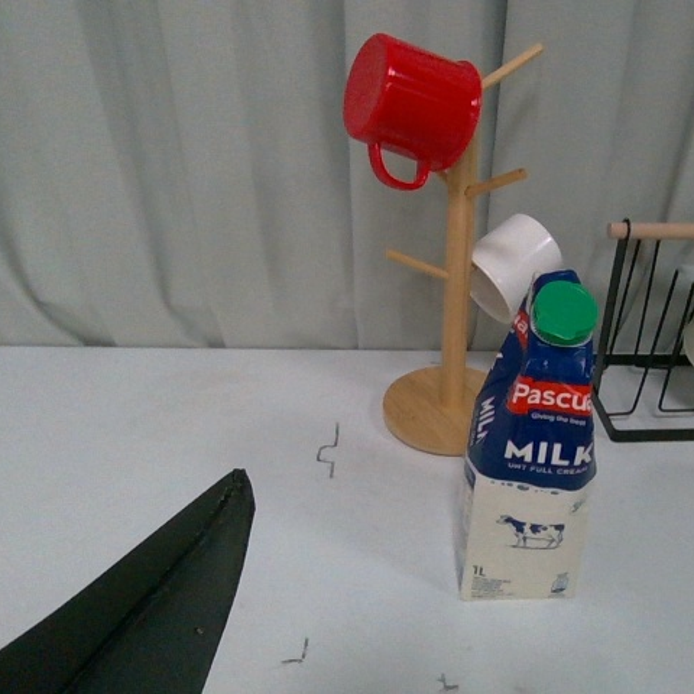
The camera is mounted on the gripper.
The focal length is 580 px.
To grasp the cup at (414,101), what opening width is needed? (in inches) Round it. 3
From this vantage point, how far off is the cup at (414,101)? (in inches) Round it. 14
